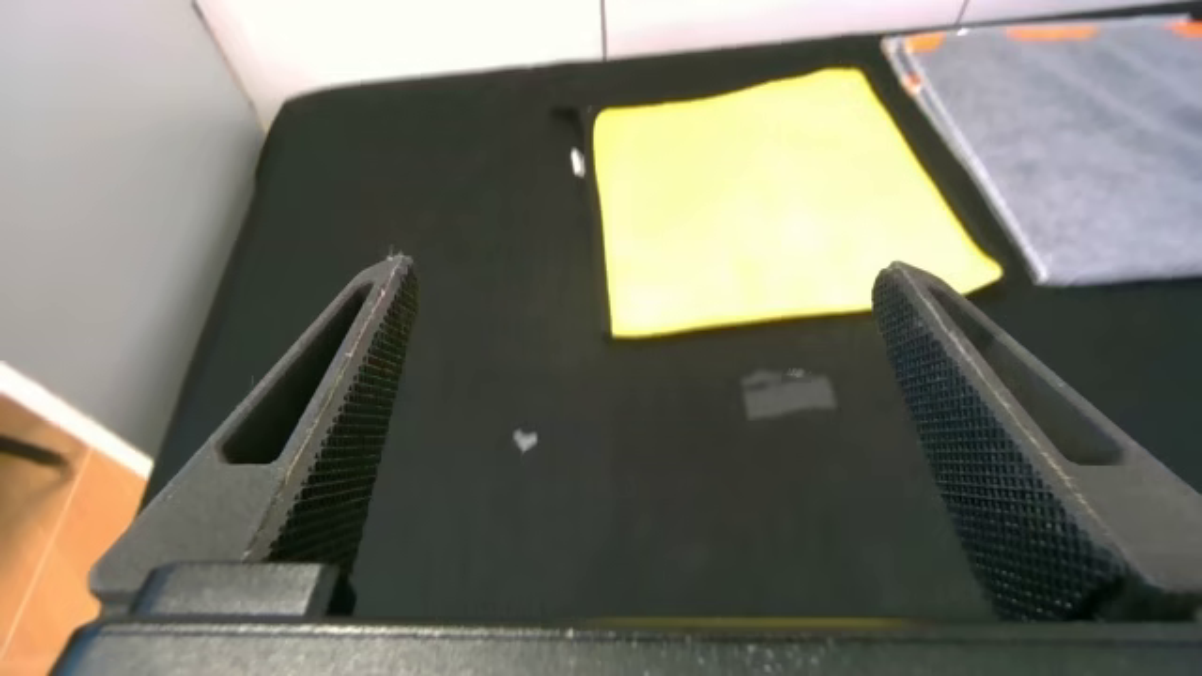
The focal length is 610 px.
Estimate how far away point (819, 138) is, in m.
0.546
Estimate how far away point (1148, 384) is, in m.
0.391
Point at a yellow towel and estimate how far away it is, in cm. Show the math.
Location: (765, 188)
Endpoints: (604, 232), (926, 175)
Size in pixels = sqrt((926 - 604)^2 + (232 - 175)^2) = 327 px
True size ≈ 28.1 cm
Distance from the camera = focal length * true size / size in pixels = 610 * 28.1 / 327 = 52.4 cm
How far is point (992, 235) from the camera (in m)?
0.480
